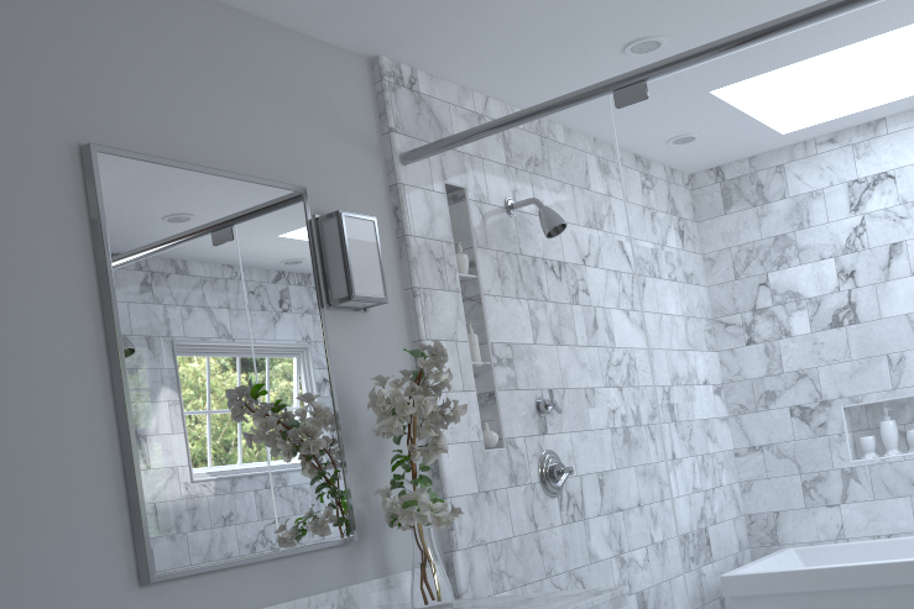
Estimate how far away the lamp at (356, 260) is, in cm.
309.0
